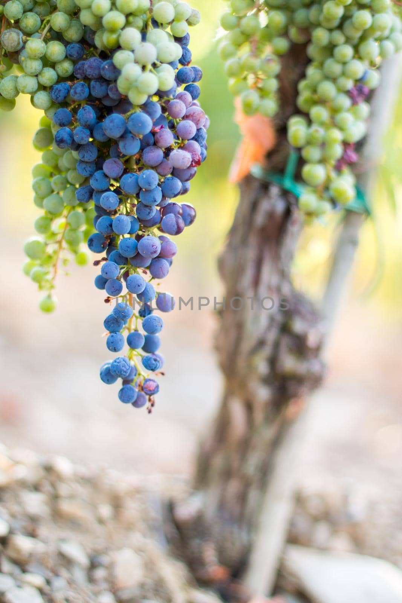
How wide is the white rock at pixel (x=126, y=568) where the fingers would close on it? Around 3.9 cm
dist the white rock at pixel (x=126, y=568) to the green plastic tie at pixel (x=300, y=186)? Around 41.0 cm
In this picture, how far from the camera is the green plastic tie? Around 73.3 cm
